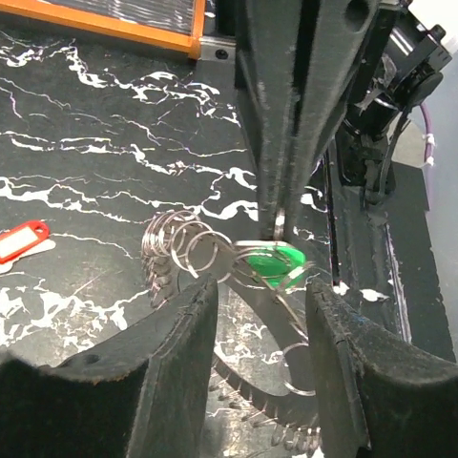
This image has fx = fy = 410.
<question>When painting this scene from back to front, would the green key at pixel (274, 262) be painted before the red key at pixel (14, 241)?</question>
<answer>no</answer>
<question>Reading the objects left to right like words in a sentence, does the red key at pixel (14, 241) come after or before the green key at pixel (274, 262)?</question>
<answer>before</answer>
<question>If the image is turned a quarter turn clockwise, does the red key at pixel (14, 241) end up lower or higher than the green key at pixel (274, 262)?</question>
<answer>higher</answer>
